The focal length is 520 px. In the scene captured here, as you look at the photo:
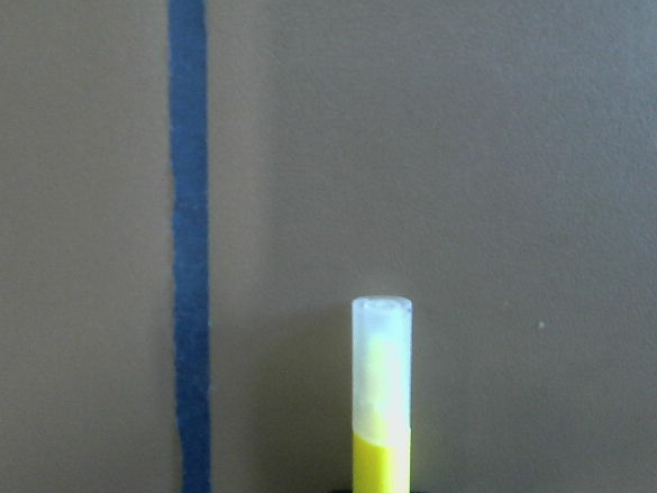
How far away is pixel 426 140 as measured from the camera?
0.451ft

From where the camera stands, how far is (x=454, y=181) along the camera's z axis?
0.139 m

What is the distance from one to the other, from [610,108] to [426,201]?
5.3 cm

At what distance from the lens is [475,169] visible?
0.454 feet

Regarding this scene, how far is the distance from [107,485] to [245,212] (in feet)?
0.303

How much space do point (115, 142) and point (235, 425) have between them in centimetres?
8.6

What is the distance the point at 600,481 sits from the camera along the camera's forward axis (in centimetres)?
15.1

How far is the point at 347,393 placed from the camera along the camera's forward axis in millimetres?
149

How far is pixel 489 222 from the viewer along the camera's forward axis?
0.140m

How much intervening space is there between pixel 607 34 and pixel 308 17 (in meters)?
0.077

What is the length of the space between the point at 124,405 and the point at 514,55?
14.5 cm

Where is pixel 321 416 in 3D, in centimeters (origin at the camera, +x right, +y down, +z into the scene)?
(-0.2, 4.9, 15.0)

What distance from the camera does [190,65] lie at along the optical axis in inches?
5.38

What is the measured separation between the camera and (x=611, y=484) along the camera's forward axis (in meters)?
0.151

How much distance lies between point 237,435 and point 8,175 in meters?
0.097

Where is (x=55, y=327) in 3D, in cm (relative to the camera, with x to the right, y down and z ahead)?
(-7.8, 2.3, 14.9)

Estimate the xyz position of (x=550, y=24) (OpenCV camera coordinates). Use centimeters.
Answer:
(5.7, -5.7, 13.2)

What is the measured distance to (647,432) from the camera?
0.486 feet
